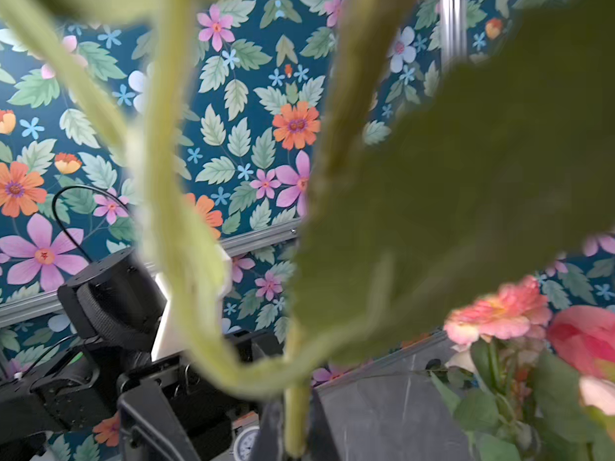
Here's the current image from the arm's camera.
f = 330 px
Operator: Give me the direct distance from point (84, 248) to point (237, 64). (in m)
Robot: It's about 0.431 meters.
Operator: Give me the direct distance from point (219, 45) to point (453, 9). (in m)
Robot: It's about 0.499 meters.
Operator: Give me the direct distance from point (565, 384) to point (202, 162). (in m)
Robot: It's about 0.586 meters.
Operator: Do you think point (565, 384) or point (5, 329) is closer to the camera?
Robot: It's point (565, 384).
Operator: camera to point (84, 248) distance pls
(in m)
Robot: Roughly 0.596 meters from the viewpoint.
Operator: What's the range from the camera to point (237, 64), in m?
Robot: It's about 0.604 meters away.
